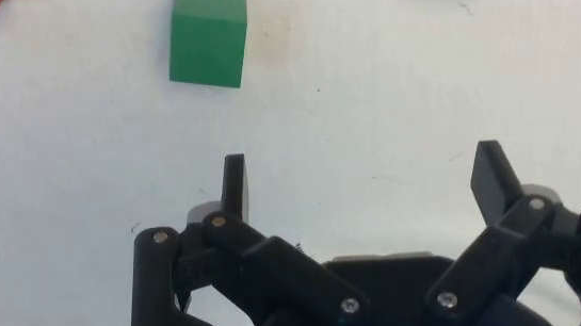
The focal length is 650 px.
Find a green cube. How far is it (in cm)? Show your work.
Location: (208, 16)
Opposite edges: (171, 33), (245, 40)
Size in pixels = sqrt((245 - 171)^2 + (40 - 33)^2) = 74 px
Real size ≈ 4.9 cm
Distance = focal length * real size / size in pixels = 650 * 4.9 / 74 = 43.0 cm
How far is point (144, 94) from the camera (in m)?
0.514
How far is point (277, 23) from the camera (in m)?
0.482
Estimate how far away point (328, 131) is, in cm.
54.5
